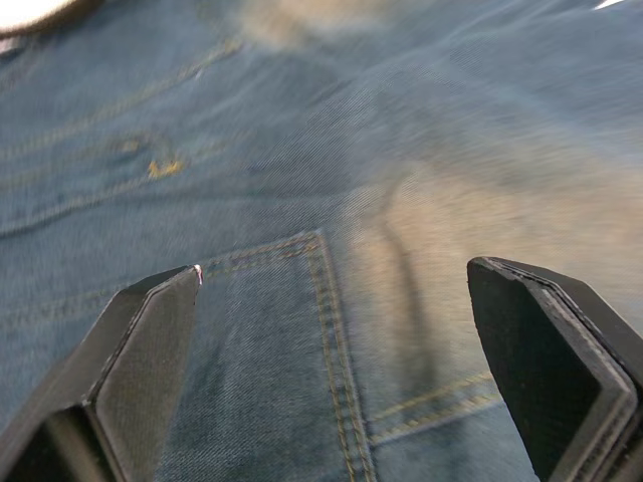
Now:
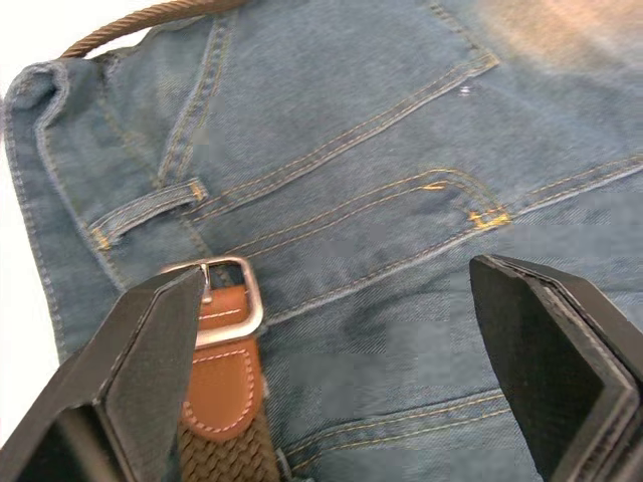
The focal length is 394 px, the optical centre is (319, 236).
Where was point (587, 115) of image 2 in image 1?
[455, 68]
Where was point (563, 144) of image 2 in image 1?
[439, 98]
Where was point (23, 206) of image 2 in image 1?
out of view
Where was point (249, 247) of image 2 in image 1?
hidden
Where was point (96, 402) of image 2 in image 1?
on the gripper
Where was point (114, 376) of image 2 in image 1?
on the gripper
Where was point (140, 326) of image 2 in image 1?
on the gripper
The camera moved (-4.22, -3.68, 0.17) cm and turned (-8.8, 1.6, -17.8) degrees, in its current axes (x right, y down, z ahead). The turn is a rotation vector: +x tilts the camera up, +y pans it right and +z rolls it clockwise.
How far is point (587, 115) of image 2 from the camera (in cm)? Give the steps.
In image 1: (455, 68)
Lens distortion: small
Without the rotation = (455, 68) rotated by (8.8, -1.6, 17.8) degrees = (509, 47)
Parallax in x = 509 - 587 = -78 px
Pixels from centre = 509 - 319 = 190 px
Depth = (focal length * move right - pixels from centre * move ahead) / parallax = (394 * (-4.22) - 190 * 0.17) / (-78) = (-1662.68 - 32.3) / (-78) = -1694.98 / (-78) = 21.7 cm
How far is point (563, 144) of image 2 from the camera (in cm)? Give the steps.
In image 1: (439, 98)
Lens distortion: small
Without the rotation = (439, 98) rotated by (8.8, -1.6, 17.8) degrees = (482, 74)
Parallax in x = 482 - 563 = -81 px
Pixels from centre = 482 - 319 = 163 px
Depth = (focal length * move right - pixels from centre * move ahead) / parallax = (394 * (-4.22) - 163 * 0.17) / (-81) = (-1662.68 - 27.71) / (-81) = -1690.39 / (-81) = 20.9 cm
